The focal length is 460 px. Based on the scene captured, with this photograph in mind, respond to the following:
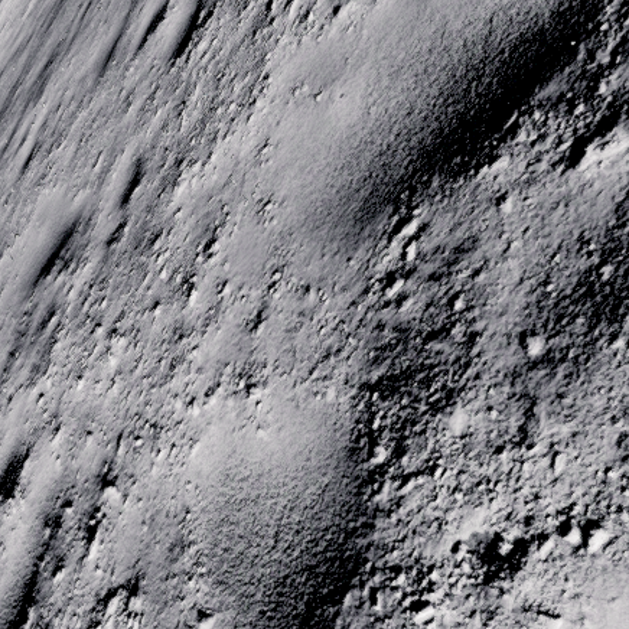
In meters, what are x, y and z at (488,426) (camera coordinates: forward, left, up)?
(1.24, -0.46, -0.29)

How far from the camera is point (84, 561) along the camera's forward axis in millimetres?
2484

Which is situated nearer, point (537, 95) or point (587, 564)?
point (587, 564)

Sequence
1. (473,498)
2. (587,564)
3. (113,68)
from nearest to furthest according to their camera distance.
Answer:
(587,564) < (473,498) < (113,68)

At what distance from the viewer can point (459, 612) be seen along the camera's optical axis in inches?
47.0

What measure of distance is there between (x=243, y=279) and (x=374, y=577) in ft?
4.30

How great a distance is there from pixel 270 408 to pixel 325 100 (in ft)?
4.64

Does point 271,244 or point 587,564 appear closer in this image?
point 587,564

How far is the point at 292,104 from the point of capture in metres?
2.28

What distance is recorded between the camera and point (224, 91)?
2.85 meters

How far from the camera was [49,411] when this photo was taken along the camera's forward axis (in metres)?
3.34

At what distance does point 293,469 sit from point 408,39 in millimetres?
1743

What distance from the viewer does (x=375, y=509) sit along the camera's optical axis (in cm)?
141

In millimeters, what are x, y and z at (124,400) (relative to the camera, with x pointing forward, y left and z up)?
(2640, 1050, -464)

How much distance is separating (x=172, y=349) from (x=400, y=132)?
156 cm

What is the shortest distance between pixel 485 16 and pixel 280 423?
1.67 meters

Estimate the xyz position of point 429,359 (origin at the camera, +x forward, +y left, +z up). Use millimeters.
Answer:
(1402, -347, -132)

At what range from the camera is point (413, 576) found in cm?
129

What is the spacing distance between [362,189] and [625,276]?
3.18 ft

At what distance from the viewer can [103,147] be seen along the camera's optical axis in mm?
4264

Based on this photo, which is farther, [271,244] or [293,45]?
[293,45]

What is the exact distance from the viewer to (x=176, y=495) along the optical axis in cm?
209

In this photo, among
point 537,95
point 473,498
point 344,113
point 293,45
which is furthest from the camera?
point 293,45
